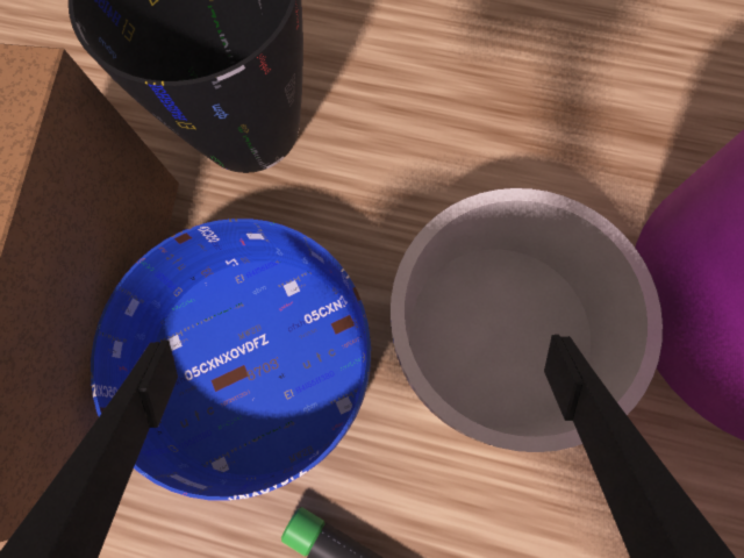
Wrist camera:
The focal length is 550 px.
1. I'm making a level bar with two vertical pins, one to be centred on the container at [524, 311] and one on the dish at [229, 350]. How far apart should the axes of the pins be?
approximately 10.6 centimetres
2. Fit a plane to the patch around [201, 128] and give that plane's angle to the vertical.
approximately 8 degrees
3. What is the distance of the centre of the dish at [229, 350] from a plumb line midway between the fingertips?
approximately 5.2 centimetres
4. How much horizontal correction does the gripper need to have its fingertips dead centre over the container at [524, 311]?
approximately 5.9 centimetres
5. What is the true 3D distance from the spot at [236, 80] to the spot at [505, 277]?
approximately 13.8 centimetres
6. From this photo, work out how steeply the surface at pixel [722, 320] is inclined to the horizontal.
approximately 90 degrees
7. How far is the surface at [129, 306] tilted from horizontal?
approximately 88 degrees
